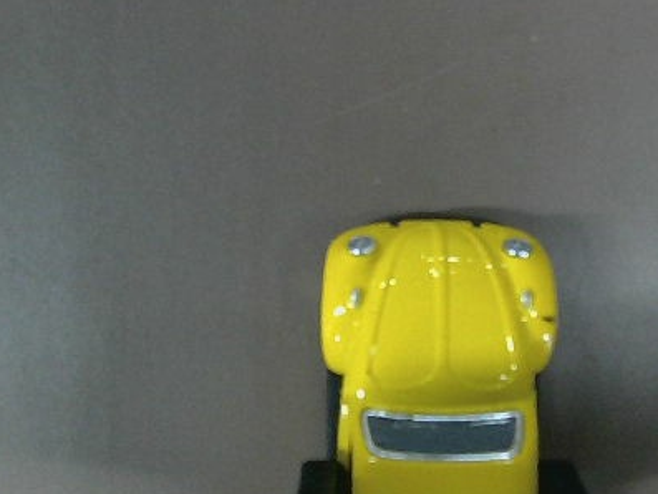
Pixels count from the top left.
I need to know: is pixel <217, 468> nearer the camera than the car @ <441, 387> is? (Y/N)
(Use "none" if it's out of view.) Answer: N
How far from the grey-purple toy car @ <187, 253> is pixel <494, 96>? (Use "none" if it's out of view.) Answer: none
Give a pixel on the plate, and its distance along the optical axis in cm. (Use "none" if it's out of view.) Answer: none
